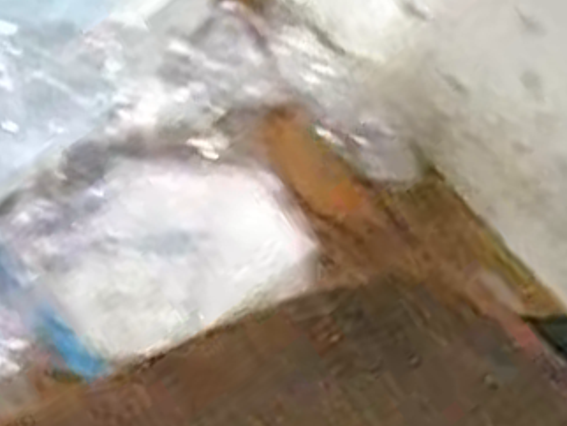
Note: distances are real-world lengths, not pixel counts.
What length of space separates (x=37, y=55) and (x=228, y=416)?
26.6 cm

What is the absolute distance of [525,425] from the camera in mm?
690

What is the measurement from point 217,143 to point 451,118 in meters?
0.152

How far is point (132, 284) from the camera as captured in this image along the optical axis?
2.449ft

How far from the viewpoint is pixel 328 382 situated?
2.243 ft

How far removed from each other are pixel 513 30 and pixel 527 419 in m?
0.225

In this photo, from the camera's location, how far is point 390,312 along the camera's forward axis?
2.357 ft

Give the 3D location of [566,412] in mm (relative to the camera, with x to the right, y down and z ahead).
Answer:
(153, 109, 698)

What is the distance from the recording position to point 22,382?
69.7 centimetres

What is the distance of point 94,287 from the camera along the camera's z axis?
2.417 feet

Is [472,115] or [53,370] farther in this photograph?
[472,115]

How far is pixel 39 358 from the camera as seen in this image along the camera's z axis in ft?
2.298

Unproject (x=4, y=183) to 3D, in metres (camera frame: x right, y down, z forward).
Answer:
(-0.173, -0.018, 0.770)

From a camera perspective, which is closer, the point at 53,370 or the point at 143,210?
the point at 53,370

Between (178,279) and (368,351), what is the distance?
0.129m

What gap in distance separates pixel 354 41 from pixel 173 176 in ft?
0.608

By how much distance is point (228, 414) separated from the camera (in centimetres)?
66.5

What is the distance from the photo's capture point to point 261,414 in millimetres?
665

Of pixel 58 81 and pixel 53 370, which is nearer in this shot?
pixel 53 370

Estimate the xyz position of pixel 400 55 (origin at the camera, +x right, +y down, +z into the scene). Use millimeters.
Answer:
(76, -103, 842)

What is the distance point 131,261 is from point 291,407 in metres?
0.149
